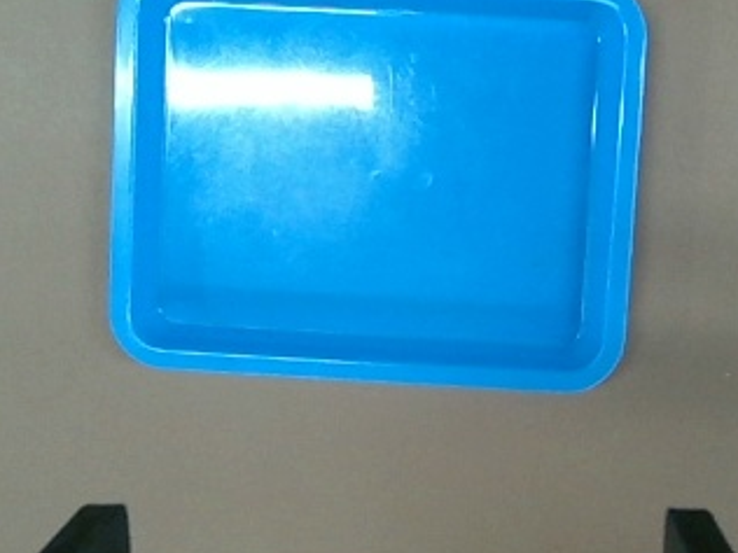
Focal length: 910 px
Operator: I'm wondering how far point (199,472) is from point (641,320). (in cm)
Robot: 31.8 centimeters
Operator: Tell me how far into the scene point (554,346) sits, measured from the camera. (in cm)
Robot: 60.5 centimeters
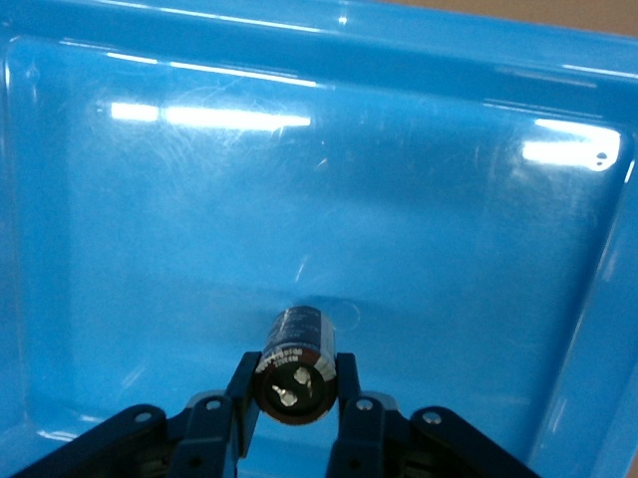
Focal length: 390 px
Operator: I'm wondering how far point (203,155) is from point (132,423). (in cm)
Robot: 11.6 centimeters
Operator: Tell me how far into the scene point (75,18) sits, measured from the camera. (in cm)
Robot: 15.6 centimeters
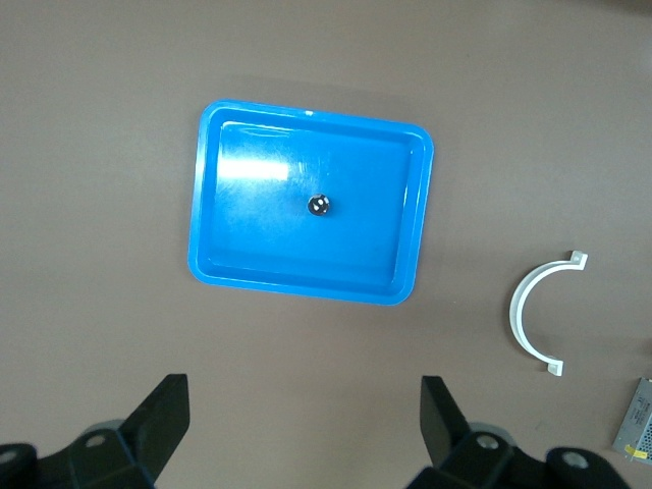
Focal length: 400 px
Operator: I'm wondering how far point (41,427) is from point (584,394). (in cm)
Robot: 88.0 centimeters
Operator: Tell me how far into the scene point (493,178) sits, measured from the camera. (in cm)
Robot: 60.2 centimeters
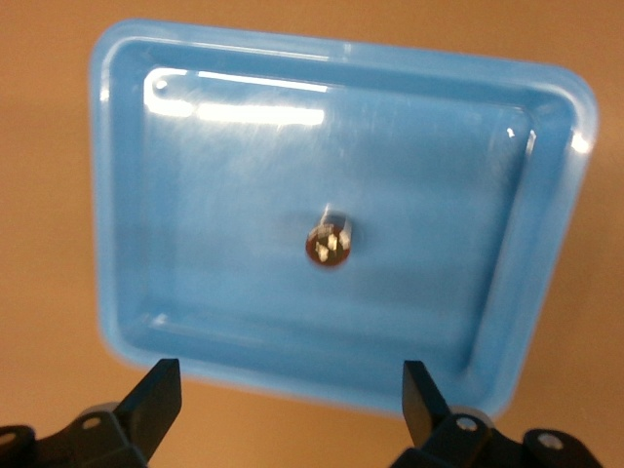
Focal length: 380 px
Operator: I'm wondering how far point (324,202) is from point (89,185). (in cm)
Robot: 19.3 centimeters
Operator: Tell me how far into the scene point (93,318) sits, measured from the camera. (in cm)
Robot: 34.1 centimeters
